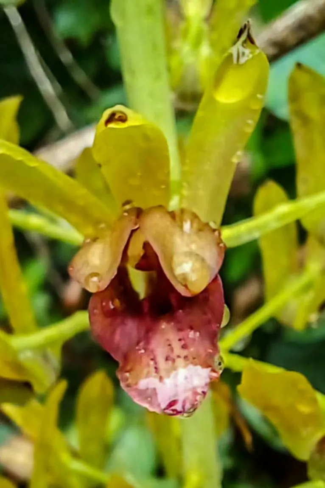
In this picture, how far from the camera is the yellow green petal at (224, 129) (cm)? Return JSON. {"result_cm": 8.0}
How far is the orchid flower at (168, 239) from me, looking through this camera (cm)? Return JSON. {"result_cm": 7.9}
